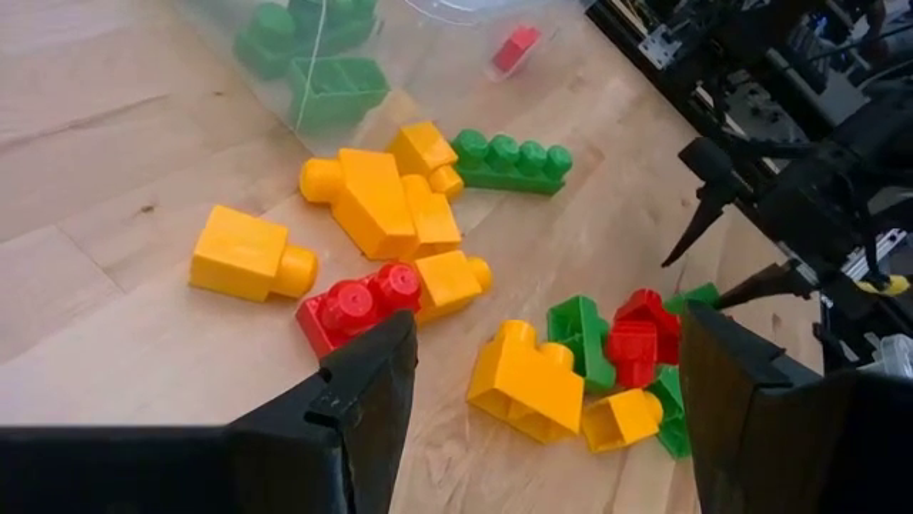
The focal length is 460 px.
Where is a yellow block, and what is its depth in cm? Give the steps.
Location: (246, 264)
Opposite edges: (197, 242), (313, 280)
Size in pixels = sqrt((313 - 197)^2 + (280 - 242)^2) = 122 px
Real size ≈ 5.8 cm
Depth = focal length * real size / size in pixels = 460 * 5.8 / 122 = 21.9 cm
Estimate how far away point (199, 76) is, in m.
0.299
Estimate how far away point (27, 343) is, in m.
0.193
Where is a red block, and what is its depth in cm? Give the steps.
Location: (344, 311)
Opposite edges: (304, 332), (417, 276)
Size in pixels = sqrt((417 - 304)^2 + (332 - 276)^2) = 126 px
Real size ≈ 6.8 cm
Depth = focal length * real size / size in pixels = 460 * 6.8 / 126 = 24.8 cm
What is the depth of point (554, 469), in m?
0.296
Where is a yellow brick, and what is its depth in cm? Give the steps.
Location: (622, 419)
Opposite edges: (583, 432), (660, 407)
Size in pixels = sqrt((660 - 583)^2 + (432 - 407)^2) = 81 px
Real size ≈ 5.8 cm
Depth = focal length * real size / size in pixels = 460 * 5.8 / 81 = 32.9 cm
